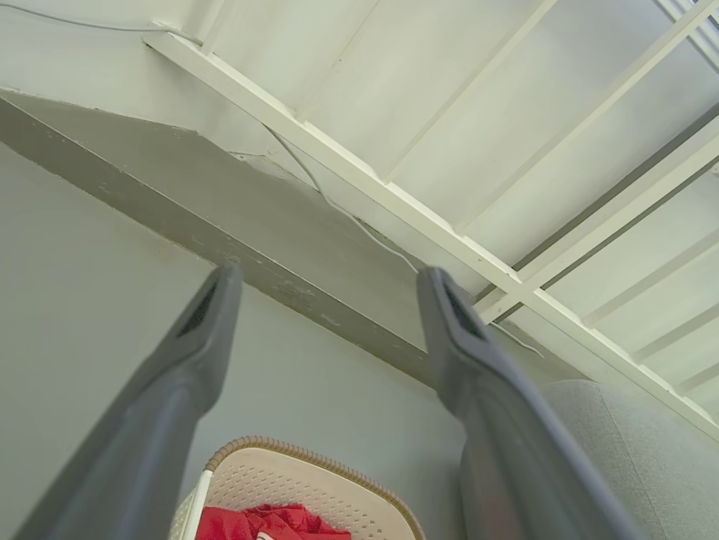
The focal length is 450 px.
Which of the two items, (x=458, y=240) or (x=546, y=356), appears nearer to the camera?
(x=458, y=240)

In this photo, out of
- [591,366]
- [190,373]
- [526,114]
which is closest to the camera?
[190,373]

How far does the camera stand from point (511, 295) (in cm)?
97.3

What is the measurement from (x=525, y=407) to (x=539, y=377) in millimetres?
1186

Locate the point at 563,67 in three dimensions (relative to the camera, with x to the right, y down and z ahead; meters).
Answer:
(0.404, -0.402, 0.908)

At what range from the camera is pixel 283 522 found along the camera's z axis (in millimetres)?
503

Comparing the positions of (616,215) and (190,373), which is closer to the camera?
(190,373)

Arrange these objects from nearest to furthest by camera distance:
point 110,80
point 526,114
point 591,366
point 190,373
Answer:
point 190,373
point 110,80
point 526,114
point 591,366

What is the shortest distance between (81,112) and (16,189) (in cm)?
16.9

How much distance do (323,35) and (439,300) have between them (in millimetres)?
884

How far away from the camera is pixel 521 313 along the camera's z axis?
1.248m

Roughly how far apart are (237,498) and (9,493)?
0.228m

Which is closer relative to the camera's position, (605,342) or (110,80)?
(110,80)

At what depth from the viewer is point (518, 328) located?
1270 mm

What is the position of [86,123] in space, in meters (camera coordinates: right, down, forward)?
(-0.439, -0.236, 0.663)

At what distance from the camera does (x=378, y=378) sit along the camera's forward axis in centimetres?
86.1

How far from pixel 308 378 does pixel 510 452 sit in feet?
2.298

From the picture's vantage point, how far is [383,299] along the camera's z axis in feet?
3.006

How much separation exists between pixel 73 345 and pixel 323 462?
0.336m

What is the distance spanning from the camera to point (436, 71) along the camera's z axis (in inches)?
36.13

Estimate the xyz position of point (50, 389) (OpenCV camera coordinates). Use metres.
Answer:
(-0.350, 0.136, 0.471)

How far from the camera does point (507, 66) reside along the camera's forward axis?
0.906 metres

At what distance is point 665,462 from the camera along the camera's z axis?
0.596m
